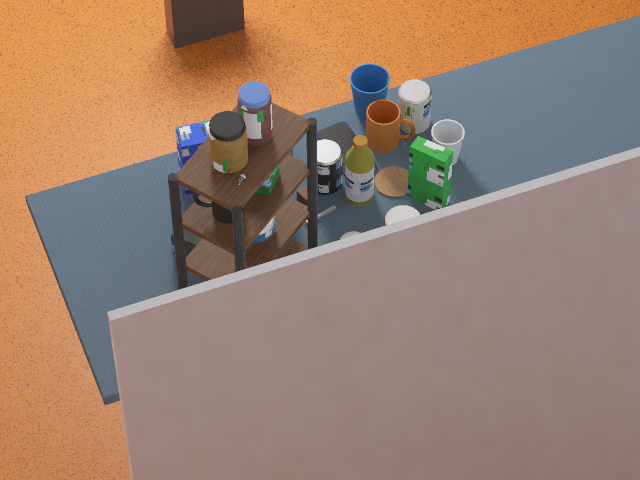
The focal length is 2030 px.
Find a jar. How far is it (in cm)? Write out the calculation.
Pixel: (256, 112)
Edges: (240, 113), (271, 112)
Size in the image = √((271 − 240)² + (113 − 112)²) = 31 px
True size ≈ 6.0 cm
Distance = focal length × true size / size in the image = 2030 × 6.0 / 31 = 392.9 cm
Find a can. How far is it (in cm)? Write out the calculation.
Pixel: (328, 167)
Edges: (329, 140), (329, 194)
Size in the image = 194 − 140 = 54 px
True size ≈ 12.3 cm
Distance = focal length × true size / size in the image = 2030 × 12.3 / 54 = 462.4 cm
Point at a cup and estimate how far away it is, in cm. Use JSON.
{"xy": [449, 136], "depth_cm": 452.8}
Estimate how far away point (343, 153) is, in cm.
454.1
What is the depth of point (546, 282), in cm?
398.9
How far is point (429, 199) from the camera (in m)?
4.437
